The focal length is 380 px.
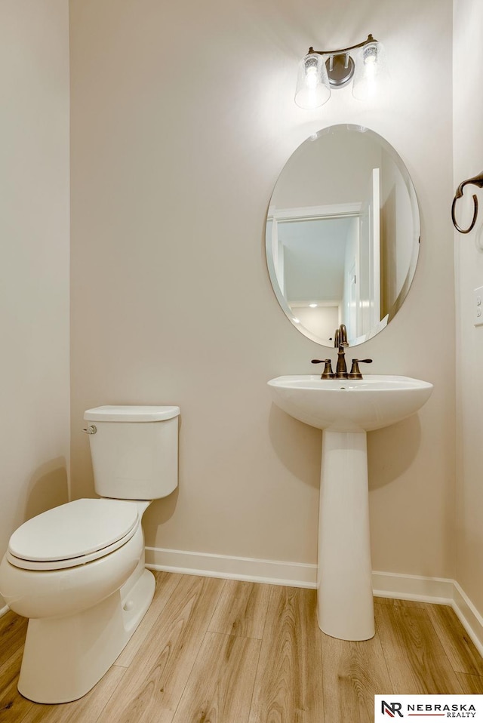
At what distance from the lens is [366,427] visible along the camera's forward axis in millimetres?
1219

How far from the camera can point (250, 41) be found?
1.60 m

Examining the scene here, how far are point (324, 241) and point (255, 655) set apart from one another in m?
1.50

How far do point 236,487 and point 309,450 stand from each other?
356mm

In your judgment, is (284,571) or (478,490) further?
(284,571)

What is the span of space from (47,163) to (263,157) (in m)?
0.93

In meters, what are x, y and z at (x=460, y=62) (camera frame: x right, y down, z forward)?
(0.79, -1.07, 1.38)

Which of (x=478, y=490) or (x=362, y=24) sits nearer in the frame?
(x=478, y=490)

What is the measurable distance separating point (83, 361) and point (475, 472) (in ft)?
5.44

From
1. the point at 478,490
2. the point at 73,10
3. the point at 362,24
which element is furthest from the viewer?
the point at 73,10

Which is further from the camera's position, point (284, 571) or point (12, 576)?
point (284, 571)

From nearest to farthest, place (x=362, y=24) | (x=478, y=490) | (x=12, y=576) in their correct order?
(x=12, y=576)
(x=478, y=490)
(x=362, y=24)

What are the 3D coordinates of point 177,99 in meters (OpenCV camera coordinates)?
(-0.28, -1.14, 1.67)

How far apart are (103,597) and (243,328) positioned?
104 cm

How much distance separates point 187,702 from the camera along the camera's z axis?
104 centimetres

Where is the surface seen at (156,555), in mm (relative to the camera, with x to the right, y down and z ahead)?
(-379, 868, 1717)

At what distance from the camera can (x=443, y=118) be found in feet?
4.77

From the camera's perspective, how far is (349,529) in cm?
128

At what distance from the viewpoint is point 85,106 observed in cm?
177

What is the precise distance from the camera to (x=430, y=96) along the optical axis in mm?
1458

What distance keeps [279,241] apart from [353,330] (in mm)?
474

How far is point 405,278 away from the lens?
1481 mm

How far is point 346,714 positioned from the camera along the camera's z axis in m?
1.01
